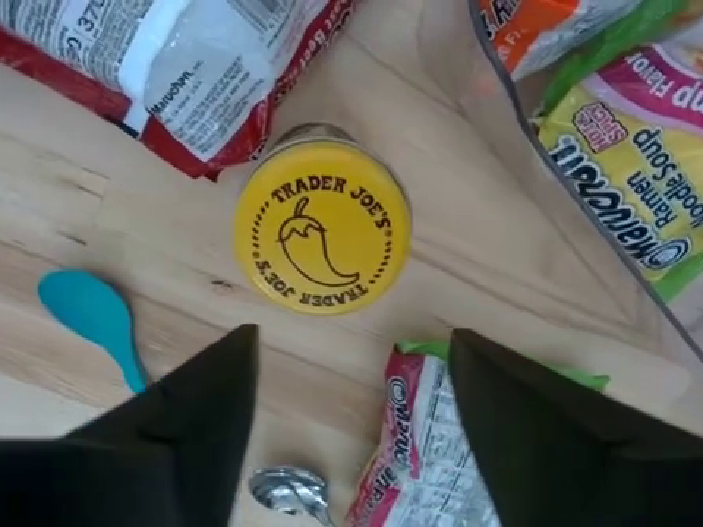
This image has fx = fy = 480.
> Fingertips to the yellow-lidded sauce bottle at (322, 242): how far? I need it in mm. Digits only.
31
